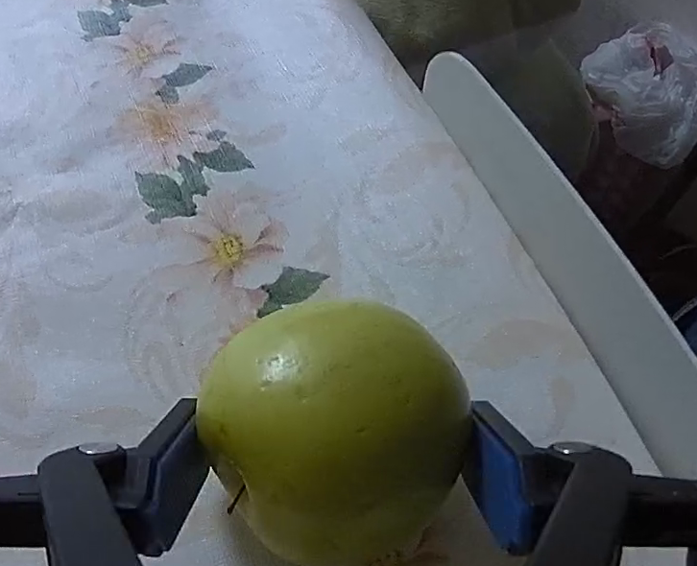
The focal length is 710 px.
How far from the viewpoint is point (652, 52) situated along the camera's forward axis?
0.654m

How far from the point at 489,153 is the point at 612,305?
0.057m

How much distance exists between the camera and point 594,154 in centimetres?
67.2

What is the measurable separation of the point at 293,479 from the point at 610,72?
0.658 meters

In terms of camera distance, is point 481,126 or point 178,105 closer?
point 481,126

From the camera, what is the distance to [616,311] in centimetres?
16.5

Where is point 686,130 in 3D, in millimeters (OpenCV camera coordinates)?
(329, -144, 629)

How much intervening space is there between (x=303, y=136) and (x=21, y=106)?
0.103 meters

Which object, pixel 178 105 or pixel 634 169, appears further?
pixel 634 169

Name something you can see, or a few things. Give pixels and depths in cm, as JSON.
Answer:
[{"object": "plastic bag", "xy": [647, 88], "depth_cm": 64.1}, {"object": "green apple", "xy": [332, 424], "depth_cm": 11.3}]

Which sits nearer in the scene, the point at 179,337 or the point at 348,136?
the point at 179,337

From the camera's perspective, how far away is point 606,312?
16.9cm

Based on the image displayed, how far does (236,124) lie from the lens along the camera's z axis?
22.8cm

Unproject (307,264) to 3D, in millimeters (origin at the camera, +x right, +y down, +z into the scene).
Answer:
(-11, -5, 200)

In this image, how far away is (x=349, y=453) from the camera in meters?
0.113

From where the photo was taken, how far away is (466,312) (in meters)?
0.186

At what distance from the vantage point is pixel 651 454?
0.539ft

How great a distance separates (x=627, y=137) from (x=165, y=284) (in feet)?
1.890
